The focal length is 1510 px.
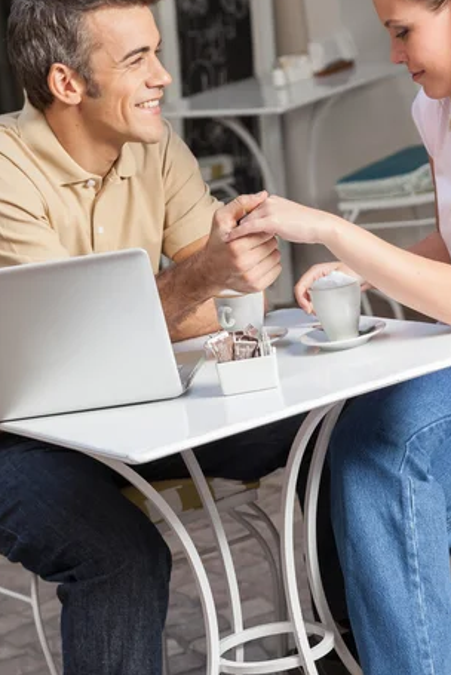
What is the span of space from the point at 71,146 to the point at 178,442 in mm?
932

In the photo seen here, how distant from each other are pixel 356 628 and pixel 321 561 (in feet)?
1.49

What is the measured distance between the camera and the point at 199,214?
9.43 feet

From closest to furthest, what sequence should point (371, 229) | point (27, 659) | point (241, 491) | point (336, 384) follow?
point (336, 384) → point (241, 491) → point (27, 659) → point (371, 229)

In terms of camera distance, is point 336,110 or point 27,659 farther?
point 336,110

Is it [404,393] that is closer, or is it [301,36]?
[404,393]

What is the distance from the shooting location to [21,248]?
2.52m

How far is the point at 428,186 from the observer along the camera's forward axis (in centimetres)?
503

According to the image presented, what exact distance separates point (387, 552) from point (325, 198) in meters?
3.97

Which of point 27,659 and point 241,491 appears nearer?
point 241,491

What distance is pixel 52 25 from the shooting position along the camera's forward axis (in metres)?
2.67

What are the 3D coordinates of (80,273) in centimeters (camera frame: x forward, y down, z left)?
(211, -9, 20)

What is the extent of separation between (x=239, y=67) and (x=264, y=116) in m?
0.36

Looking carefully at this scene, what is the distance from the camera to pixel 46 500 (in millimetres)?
2401

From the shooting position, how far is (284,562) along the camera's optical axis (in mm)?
2442

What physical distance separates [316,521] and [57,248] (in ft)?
2.23

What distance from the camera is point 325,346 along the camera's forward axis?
2300 mm

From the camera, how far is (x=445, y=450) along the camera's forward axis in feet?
7.69

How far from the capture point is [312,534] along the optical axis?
2464mm

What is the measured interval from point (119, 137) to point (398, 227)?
3301 mm

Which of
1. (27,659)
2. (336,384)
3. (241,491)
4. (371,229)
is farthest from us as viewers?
(371,229)

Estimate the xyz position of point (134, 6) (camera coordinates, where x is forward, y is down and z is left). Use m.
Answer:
(2.66, -0.58, 0.16)

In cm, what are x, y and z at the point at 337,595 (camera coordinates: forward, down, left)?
(270, 46, -20)
